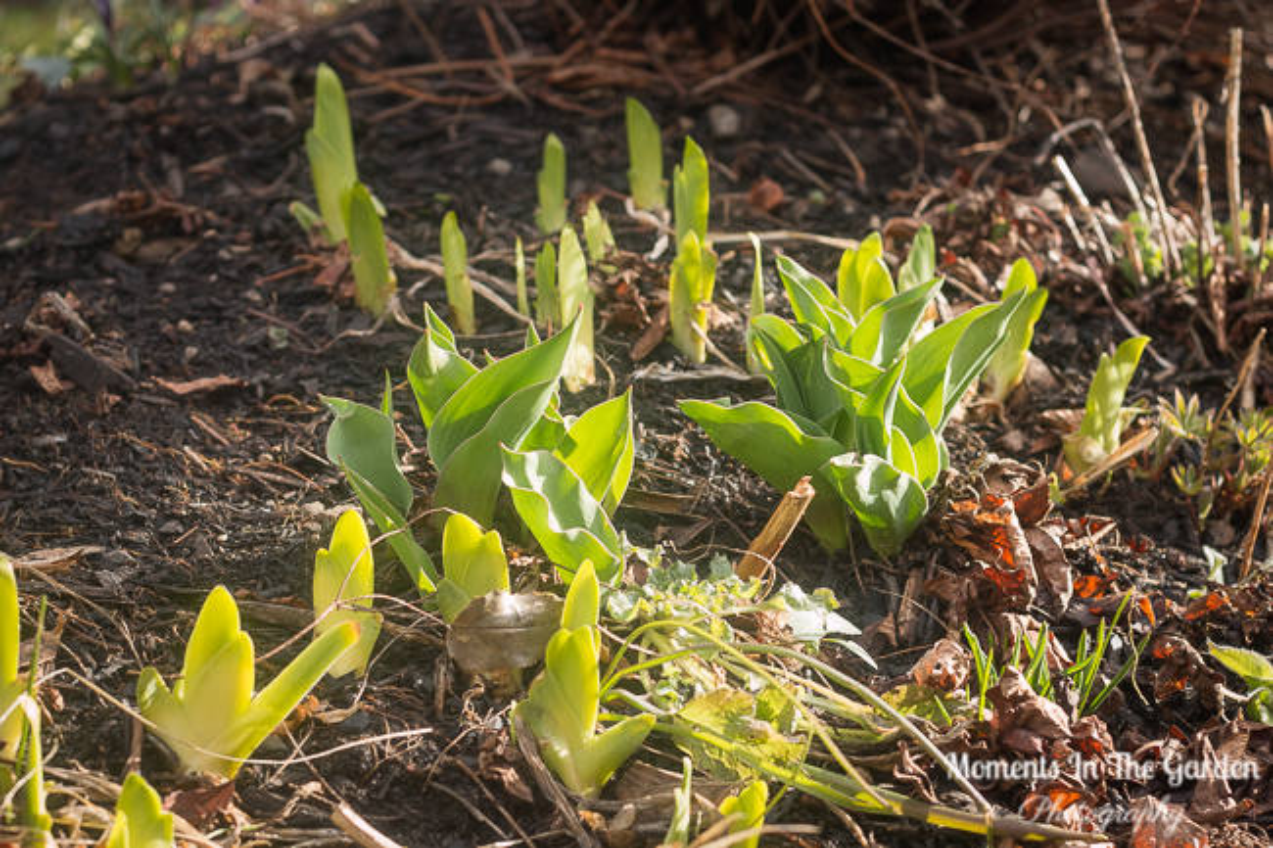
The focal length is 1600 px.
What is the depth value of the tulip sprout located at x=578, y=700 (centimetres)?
68.1 centimeters
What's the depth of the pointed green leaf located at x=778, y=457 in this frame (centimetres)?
80.5 centimeters
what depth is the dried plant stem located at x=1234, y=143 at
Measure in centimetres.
101.6 centimeters
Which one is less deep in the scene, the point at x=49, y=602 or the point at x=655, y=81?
The point at x=49, y=602
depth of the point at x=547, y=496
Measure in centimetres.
72.8 centimeters
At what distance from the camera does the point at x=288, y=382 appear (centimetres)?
94.0 centimeters
